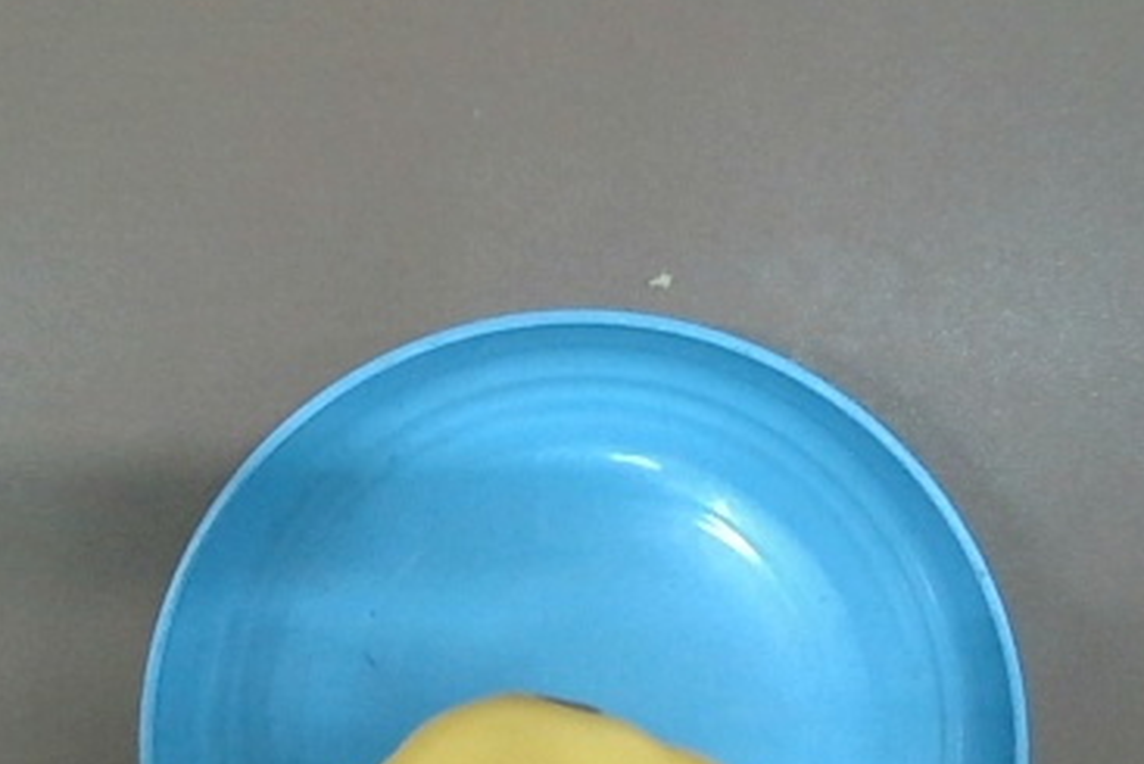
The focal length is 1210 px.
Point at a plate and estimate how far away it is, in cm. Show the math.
Pixel: (612, 509)
Opposite edges: (154, 637), (1012, 644)
Span in pixels = sqrt((1012 - 154)**2 + (644 - 637)**2) = 858 px
True span ~ 18.8 cm
Depth = focal length * true span / span in pixels = 1210 * 18.8 / 858 = 26.5 cm
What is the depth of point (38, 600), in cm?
29.7
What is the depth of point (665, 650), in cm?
28.2
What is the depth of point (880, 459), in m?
0.268
